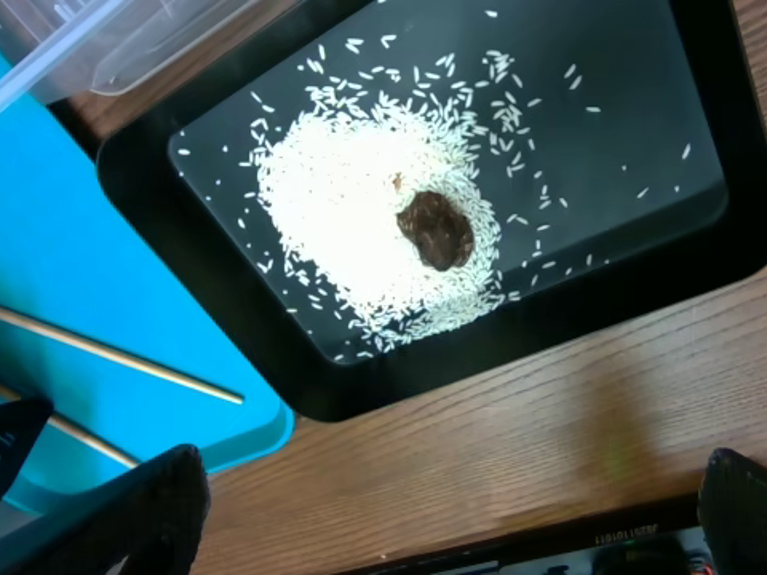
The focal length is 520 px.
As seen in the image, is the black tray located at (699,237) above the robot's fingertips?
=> Yes.
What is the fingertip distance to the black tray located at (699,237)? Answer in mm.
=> The gap is 214 mm.
